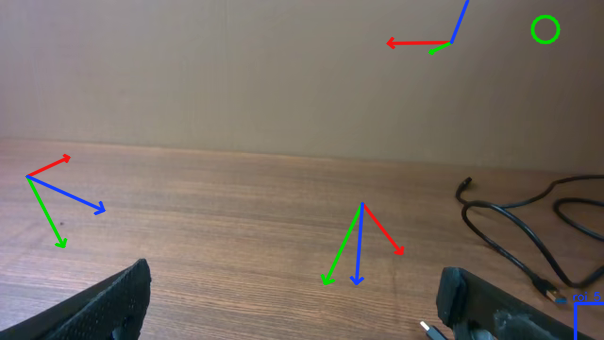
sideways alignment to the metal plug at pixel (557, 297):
264 millimetres to the right.
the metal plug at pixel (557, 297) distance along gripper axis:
158 millimetres.
